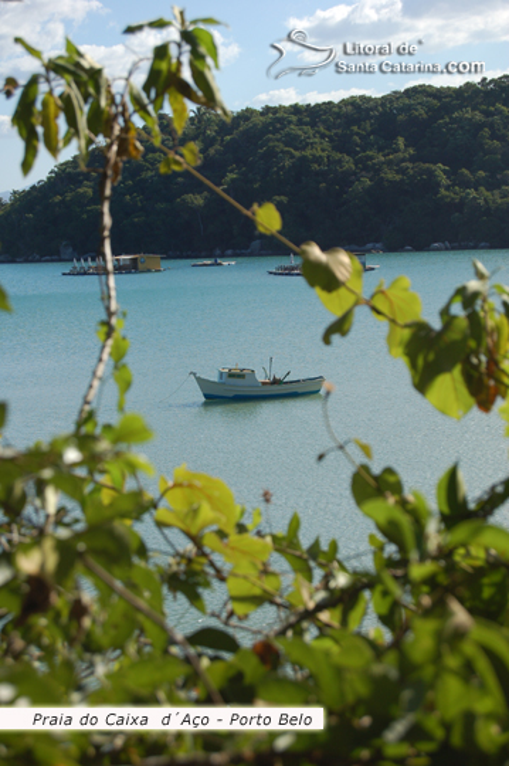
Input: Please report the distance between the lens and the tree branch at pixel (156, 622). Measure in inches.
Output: 46.1
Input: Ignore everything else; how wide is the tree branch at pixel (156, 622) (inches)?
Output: 0.4
